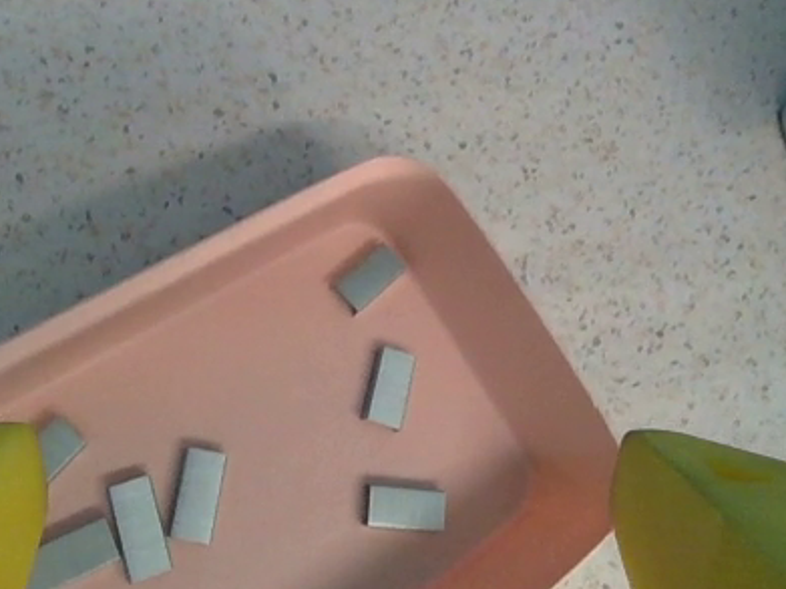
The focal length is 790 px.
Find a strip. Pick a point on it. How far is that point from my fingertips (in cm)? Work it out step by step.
Where the fingertips would meet: pixel (326, 469), depth ≈ 9.3 cm
Strip: pixel (202, 465), depth ≈ 23.4 cm
Ahead = object depth - fingertip depth = 23.4 - 9.3 = 14.1 cm
Right of the fingertips ≈ -3.5 cm
Down from the fingertips ≈ 5.1 cm
Total distance = sqrt(ahead^2 + right^2 + down^2) = sqrt(14.1^2 + (-3.5)^2 + 5.1^2) = 15.4 cm
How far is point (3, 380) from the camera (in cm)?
21.0
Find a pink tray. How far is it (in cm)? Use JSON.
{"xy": [228, 348], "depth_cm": 25.3}
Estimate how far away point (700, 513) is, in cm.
7.3
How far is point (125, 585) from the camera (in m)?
0.220
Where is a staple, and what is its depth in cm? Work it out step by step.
Location: (380, 268)
Opposite edges: (345, 300), (395, 253)
Span in the image = sqrt((395 - 345)^2 + (300 - 253)^2) = 69 px
Actual span ≈ 2.5 cm
Distance from the camera = focal length * actual span / span in the image = 790 * 2.5 / 69 = 28.6 cm
